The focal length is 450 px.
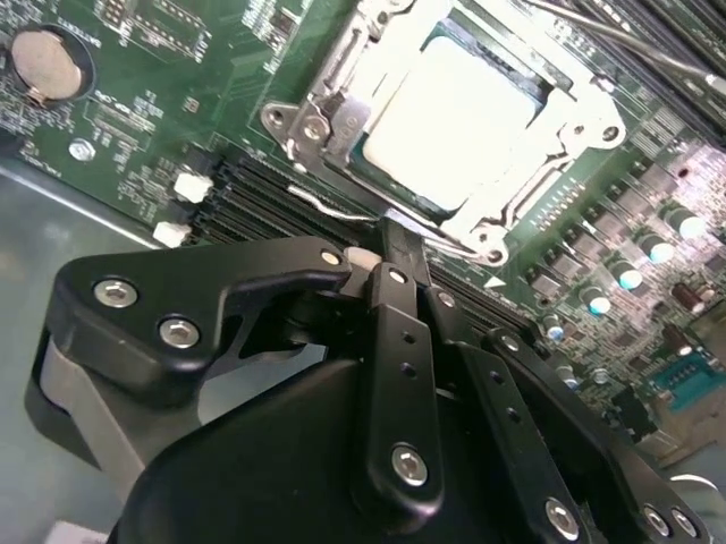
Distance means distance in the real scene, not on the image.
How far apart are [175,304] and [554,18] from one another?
13.0 cm

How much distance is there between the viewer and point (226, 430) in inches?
2.51

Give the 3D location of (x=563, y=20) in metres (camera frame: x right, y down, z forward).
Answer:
(0.059, -0.073, 0.130)

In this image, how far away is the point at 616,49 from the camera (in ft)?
0.44

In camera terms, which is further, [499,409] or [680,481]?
[680,481]

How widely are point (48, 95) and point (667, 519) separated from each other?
7.65 inches

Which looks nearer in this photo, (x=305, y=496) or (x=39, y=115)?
(x=305, y=496)

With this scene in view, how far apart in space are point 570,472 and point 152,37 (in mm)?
164

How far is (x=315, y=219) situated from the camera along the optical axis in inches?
6.56

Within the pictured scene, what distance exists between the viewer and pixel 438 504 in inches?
2.38

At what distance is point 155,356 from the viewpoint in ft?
0.21

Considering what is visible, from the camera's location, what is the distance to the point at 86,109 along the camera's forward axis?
14.9cm

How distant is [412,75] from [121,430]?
11.8 cm

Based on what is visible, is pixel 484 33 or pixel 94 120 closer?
pixel 484 33

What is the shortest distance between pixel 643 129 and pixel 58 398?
17.5 cm

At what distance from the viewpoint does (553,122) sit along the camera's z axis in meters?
0.14

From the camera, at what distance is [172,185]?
163mm

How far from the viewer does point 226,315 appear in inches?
3.39

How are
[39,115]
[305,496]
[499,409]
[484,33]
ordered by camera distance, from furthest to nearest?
[39,115] → [484,33] → [499,409] → [305,496]

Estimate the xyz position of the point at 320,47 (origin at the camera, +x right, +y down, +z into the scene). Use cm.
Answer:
(-1.3, -6.9, 13.7)

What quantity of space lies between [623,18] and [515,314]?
11.0cm

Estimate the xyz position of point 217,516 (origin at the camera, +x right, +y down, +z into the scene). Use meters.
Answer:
(-0.017, 0.029, 0.053)

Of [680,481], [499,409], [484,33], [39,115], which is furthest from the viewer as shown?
[680,481]
